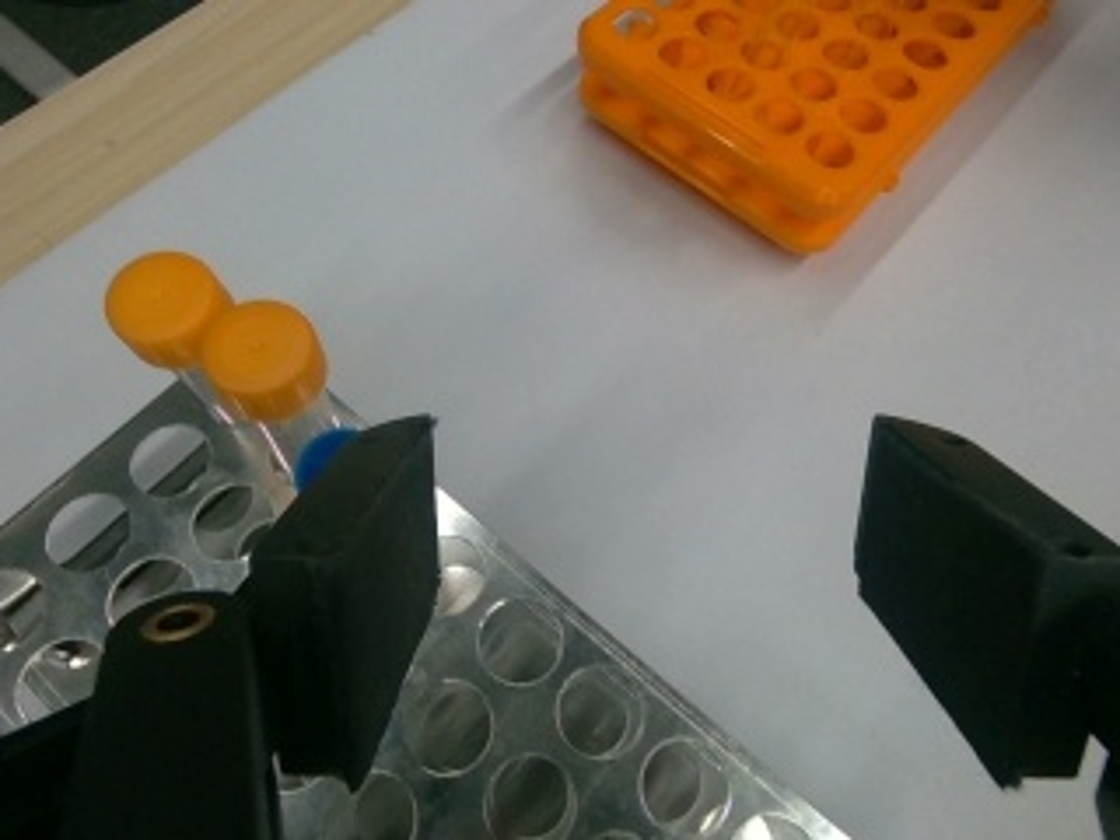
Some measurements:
Query: Give your best guess for how wide the cap located at <166, 292> is. No need to be exact. Use a full sentence.
Result: In reality, the cap located at <166, 292> is 0.02 m wide.
Query: How far back from the lens is the cap located at <166, 292>? No need to be exact. Use a full sentence.
Result: The scene depth at the cap located at <166, 292> is 0.14 m.
Query: Quick one: depth of the orange rack? No need to be exact. Use a full sentence.
Result: Looking through the camera, the orange rack is about 0.28 m away.
